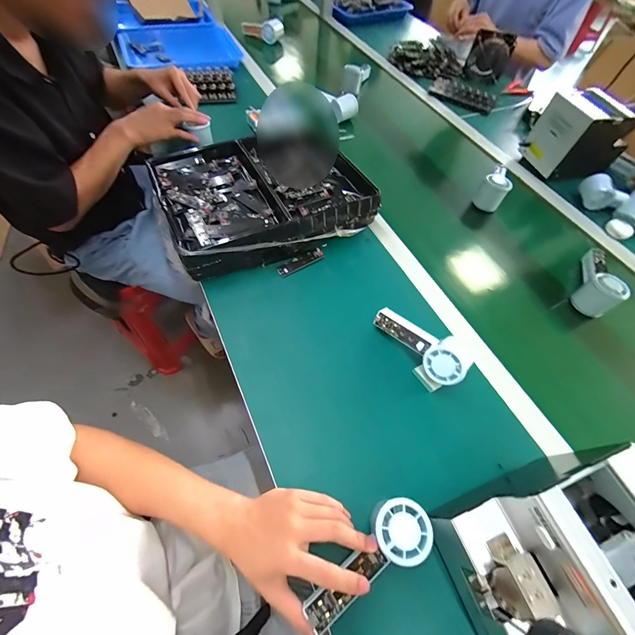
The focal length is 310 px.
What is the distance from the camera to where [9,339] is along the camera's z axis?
1.240 metres

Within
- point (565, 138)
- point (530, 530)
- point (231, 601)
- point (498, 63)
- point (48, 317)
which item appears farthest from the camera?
point (48, 317)

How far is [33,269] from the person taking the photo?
1.123m

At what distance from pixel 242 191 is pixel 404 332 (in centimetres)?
40.3

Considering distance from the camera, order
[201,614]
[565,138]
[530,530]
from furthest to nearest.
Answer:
[565,138]
[201,614]
[530,530]

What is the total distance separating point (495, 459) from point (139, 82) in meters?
1.059

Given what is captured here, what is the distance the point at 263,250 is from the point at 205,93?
2.042 feet

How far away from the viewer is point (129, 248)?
0.783m

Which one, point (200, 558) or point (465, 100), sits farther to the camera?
point (465, 100)

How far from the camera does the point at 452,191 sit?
1572mm

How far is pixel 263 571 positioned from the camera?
0.316 metres

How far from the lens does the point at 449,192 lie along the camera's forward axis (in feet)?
5.205

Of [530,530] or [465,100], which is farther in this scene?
[465,100]

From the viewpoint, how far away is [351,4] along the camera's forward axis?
1150mm

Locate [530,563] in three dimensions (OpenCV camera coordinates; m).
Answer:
(0.192, 0.222, 0.280)

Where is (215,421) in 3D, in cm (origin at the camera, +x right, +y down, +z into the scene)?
(-40.1, 40.9, 121.4)

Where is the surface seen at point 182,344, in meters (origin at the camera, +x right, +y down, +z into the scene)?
(-0.524, 0.105, 1.200)

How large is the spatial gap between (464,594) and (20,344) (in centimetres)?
164.0

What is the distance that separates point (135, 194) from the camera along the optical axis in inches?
34.07

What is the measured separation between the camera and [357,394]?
0.503 m

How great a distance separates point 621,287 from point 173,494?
29.09 inches

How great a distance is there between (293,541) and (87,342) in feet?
4.409
